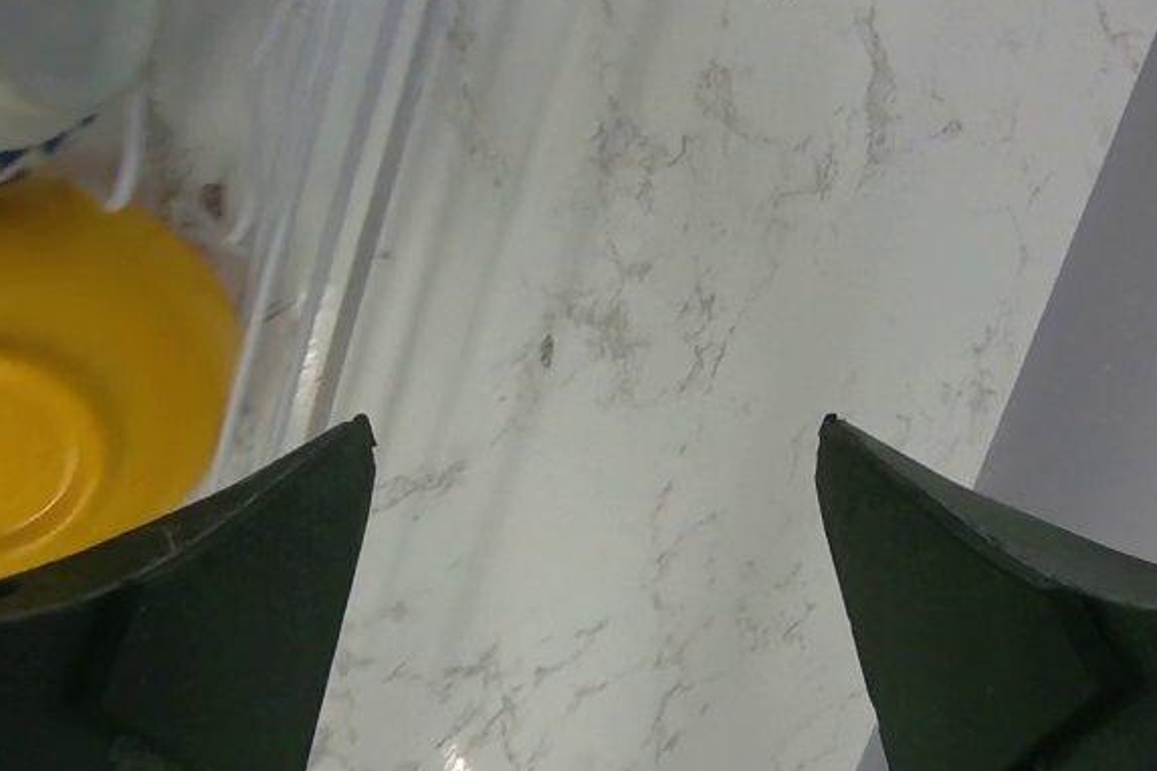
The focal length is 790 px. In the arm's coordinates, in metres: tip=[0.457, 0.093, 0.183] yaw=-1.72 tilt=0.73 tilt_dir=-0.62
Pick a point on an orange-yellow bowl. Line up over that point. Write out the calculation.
Orange-yellow bowl: pixel (95, 319)
Going straight down, the gripper lands at: (438, 300)
Gap right in the image ≈ -0.094 m
Gap up in the image ≈ 0.015 m (measured parallel to the ground, though from here the point appears below the landing spot)
Image right, in the arm's axes = (cos(yaw), sin(yaw)) = (cos(-1.72), sin(-1.72)) = (-0.149, -0.989)
Image up, in the arm's axes = (-sin(yaw), cos(yaw)) = (0.989, -0.149)
Move = gap right × image right + gap up × image up = -0.094 × (-0.149, -0.989) + 0.015 × (0.989, -0.149) = (0.029, 0.091) m
Target = tip + move = (0.457, 0.093) + (0.029, 0.091) = (0.486, 0.184) m
Distance to move = √(0.029² + 0.091²) = 0.096 m
Lined up before moving (within 0.02 m)? 0.096 ≥ 0.02, so no
